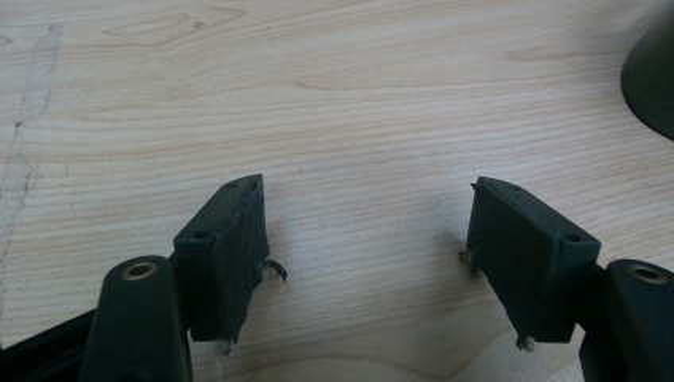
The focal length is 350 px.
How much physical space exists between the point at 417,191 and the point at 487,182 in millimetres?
29

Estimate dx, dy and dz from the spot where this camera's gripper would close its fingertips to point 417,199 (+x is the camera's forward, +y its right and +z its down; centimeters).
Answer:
(0.0, 1.7, -0.5)

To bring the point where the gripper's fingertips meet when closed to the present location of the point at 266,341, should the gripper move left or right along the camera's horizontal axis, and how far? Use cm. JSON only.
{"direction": "left", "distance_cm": 2.9}

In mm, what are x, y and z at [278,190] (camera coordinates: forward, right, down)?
(115, -19, 0)

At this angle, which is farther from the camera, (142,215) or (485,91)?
(485,91)

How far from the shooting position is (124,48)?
14.6 centimetres

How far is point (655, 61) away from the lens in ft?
0.41

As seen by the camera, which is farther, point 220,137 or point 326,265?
point 220,137

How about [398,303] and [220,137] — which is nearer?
[398,303]

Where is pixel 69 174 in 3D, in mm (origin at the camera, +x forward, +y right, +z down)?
(117, -92, -6)

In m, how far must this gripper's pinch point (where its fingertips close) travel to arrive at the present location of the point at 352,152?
0.02

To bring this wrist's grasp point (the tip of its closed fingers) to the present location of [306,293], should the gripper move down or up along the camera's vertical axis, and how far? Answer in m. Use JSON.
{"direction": "down", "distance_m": 0.022}

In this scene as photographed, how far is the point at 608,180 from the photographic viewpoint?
4.61 inches

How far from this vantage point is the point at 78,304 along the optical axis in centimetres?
9.7

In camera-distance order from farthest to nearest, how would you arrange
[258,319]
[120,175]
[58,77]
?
[58,77]
[120,175]
[258,319]

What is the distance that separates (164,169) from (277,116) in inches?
1.72

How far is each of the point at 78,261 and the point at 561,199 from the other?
154mm

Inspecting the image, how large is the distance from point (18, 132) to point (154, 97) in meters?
0.05

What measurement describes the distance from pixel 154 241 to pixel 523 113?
5.41 inches

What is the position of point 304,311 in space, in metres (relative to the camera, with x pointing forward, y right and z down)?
(0.097, -0.009, 0.034)

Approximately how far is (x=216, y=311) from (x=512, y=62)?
146 mm

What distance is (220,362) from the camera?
90mm

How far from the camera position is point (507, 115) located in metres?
0.13

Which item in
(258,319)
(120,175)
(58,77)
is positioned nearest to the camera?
(258,319)

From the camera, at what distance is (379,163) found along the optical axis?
0.12 meters

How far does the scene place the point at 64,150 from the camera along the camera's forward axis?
12.1 cm

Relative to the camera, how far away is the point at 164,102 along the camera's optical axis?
132 mm
